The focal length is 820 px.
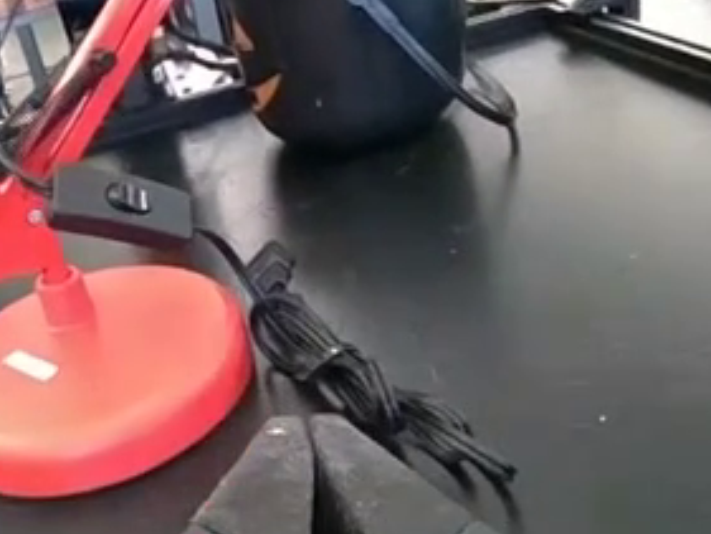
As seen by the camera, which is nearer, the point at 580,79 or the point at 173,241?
the point at 173,241

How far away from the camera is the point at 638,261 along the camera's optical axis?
0.402m

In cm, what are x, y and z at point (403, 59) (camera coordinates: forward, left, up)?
(53.5, -2.7, 12.9)

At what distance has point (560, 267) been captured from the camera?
41.0cm

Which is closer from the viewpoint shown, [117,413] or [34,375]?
[117,413]

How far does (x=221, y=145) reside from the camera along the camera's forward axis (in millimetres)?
645

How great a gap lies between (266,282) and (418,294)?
7.4 centimetres

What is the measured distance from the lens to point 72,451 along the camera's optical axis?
0.300 meters

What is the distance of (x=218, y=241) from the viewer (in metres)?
0.480

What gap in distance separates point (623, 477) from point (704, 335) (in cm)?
9.0

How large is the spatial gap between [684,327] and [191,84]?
19.68 inches

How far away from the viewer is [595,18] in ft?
2.329

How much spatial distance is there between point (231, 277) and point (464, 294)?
0.423 ft

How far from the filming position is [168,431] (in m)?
0.313

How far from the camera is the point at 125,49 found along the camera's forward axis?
13.83 inches

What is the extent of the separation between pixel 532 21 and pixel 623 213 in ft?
1.234

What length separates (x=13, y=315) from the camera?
387 mm

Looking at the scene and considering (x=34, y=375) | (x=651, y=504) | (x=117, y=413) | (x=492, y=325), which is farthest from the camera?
(x=492, y=325)

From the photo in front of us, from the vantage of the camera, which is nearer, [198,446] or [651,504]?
[651,504]

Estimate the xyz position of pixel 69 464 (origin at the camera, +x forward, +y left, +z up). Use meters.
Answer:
(0.300, 0.111, -0.076)

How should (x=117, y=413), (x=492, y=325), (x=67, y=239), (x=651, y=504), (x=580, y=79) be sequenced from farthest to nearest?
1. (x=580, y=79)
2. (x=67, y=239)
3. (x=492, y=325)
4. (x=117, y=413)
5. (x=651, y=504)

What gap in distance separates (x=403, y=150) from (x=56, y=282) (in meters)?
0.285

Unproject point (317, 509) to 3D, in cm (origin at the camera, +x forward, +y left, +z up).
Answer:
(8.4, 0.4, -2.5)
